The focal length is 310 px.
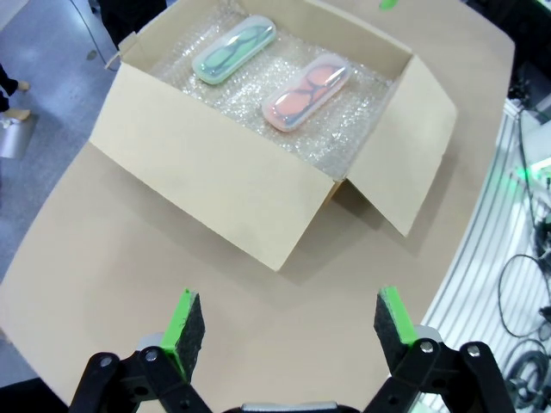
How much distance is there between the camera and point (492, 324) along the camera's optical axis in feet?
1.728

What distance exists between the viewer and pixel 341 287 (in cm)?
40.8

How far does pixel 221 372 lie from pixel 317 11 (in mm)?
552

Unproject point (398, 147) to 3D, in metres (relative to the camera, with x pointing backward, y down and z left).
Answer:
(-0.359, -0.078, -0.151)

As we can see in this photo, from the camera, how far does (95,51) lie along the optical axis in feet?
5.498

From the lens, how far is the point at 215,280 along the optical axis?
0.404m

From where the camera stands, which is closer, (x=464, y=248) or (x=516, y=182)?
(x=464, y=248)

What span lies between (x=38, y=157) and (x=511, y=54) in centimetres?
223.0

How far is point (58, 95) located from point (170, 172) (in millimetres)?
1910

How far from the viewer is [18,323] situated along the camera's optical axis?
0.367m

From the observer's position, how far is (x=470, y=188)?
1.476 feet

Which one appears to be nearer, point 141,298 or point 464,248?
point 141,298

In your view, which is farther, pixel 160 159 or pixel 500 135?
pixel 500 135

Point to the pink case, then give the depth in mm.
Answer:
[307, 90], 455 mm

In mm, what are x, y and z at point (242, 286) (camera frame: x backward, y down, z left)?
(-404, 100, 44)

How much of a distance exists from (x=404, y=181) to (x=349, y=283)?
0.508 ft

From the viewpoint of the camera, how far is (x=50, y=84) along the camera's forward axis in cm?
162.3

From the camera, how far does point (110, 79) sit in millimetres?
1600

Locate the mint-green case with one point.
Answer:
(235, 49)
